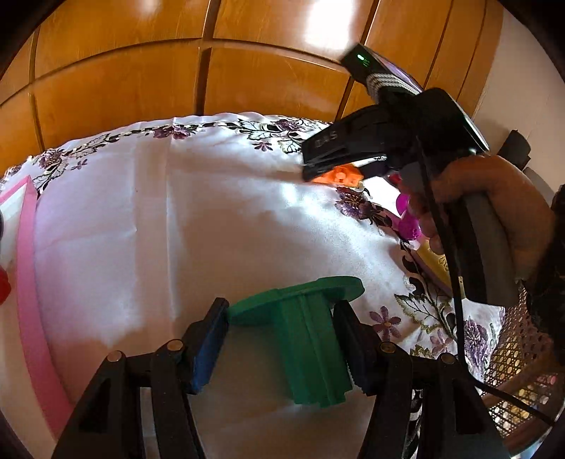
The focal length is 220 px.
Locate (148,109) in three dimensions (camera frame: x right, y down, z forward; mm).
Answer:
(-261, -271, 306)

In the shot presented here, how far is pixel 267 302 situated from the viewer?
9.6cm

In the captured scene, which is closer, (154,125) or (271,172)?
(271,172)

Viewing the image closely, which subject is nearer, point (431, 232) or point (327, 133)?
point (431, 232)

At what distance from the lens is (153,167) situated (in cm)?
19.3

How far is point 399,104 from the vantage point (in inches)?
3.68

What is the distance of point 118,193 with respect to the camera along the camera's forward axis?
0.157 meters

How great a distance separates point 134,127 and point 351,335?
0.401 meters

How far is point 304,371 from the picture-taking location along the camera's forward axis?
0.083 m

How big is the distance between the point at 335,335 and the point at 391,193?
0.844ft

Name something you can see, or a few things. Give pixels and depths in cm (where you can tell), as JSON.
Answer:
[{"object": "pink tray", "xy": [28, 282]}, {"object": "counter", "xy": [198, 226], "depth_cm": 15.6}]

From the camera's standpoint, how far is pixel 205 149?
0.784 feet

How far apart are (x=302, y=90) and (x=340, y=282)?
509mm

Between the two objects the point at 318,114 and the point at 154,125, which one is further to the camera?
the point at 318,114

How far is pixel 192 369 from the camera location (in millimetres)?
65

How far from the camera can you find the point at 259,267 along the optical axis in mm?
145

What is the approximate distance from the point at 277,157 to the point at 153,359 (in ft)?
0.853

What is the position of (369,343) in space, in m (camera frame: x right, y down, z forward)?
(0.036, 0.039, 0.076)
